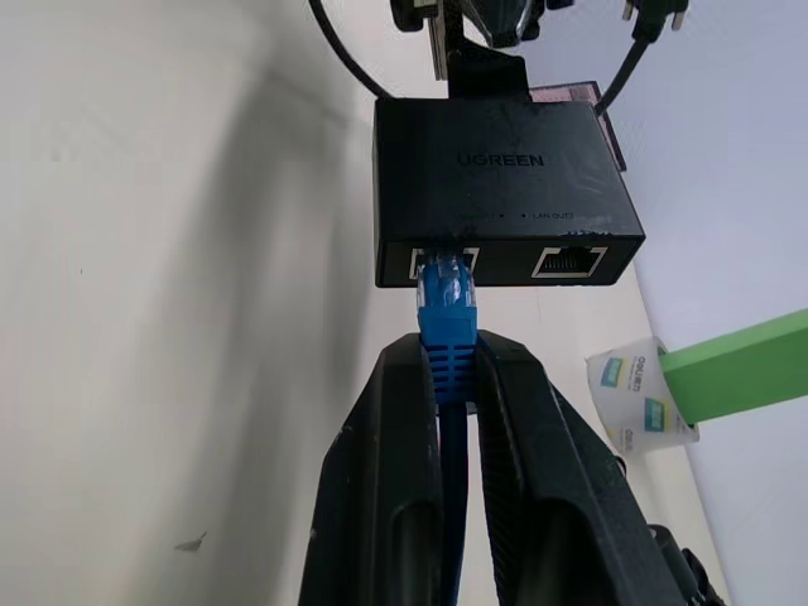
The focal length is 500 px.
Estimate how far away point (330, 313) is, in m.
0.187
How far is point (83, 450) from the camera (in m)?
0.105
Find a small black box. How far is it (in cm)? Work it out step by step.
Location: (511, 183)
Endpoints: (375, 193), (625, 190)
Size in pixels = √((625 - 375)² + (193 - 190)²) = 250 px
Actual size ≈ 6.0 cm
Distance = focal length · actual size / size in pixels = 500 · 6.0 / 250 = 12.0 cm
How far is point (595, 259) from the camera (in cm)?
11.7
